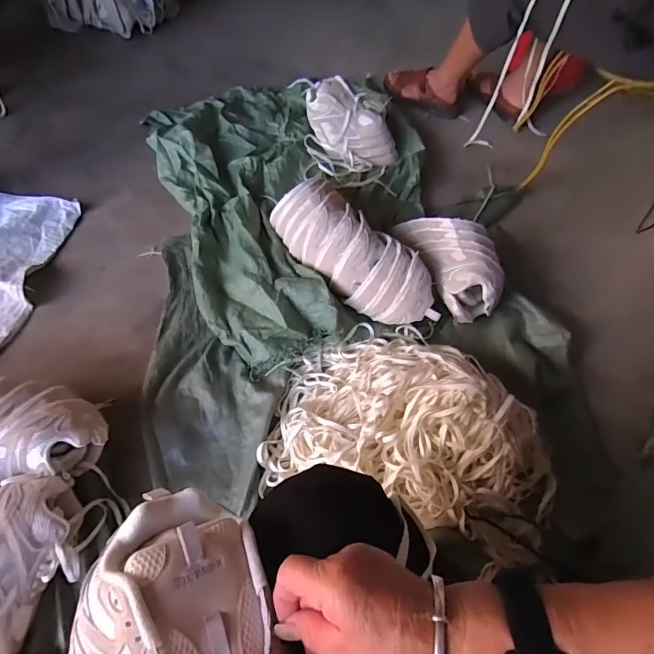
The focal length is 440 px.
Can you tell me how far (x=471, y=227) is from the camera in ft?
3.076

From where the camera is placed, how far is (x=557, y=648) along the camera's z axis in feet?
0.787

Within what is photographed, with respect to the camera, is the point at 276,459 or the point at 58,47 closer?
the point at 276,459

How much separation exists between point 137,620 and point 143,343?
2.288ft

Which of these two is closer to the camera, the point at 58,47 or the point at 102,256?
the point at 102,256

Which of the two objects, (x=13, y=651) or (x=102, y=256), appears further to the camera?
(x=102, y=256)

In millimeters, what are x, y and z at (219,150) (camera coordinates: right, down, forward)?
(-305, -501, 1239)

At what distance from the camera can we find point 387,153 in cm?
124.8

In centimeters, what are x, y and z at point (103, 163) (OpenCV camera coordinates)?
(-62.6, -45.9, 122.7)

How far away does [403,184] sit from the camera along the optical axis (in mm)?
1178

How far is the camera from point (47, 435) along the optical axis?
2.128ft

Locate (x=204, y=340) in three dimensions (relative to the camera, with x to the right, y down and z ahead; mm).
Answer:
(-256, 29, 914)

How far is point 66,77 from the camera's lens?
61.79 inches

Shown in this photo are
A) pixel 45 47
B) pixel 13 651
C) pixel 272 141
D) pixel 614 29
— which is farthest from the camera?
pixel 45 47

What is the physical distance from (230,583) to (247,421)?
513 mm

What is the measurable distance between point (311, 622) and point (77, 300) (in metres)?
0.920

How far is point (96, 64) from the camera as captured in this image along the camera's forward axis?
1.623m

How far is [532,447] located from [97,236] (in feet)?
3.527

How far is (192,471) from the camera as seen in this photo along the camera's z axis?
76.6 cm

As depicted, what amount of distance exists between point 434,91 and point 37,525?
58.68 inches

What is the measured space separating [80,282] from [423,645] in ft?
3.350

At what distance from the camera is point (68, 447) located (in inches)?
26.48

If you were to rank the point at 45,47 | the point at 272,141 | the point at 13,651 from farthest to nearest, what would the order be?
1. the point at 45,47
2. the point at 272,141
3. the point at 13,651
